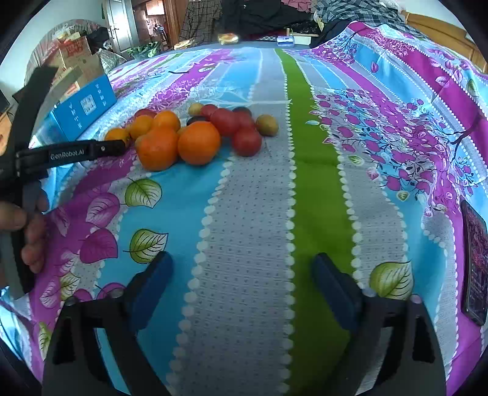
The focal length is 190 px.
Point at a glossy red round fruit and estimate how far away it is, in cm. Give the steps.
Position in the image: (246, 140)
Endpoints: (231, 142), (261, 142)
Size in the image = 261 - 231 = 30 px
Real size ≈ 2.7 cm
Depth = focal length * real size / size in the image = 190 * 2.7 / 30 = 17.1 cm
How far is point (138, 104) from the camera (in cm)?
28.0
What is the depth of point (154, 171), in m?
0.169
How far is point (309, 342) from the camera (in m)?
0.080
